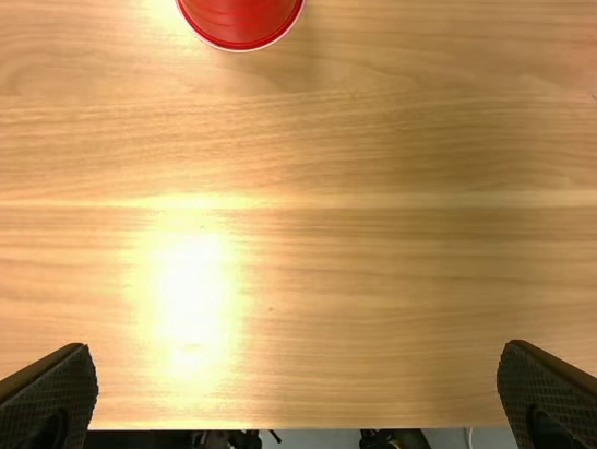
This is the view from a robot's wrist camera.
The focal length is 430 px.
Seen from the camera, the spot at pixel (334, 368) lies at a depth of 33.2 cm.
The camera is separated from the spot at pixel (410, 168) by 32.2 cm.
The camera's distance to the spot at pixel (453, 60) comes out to 31.7 cm.
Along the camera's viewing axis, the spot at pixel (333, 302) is 32.8 cm out.
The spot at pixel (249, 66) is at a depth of 31.4 cm.
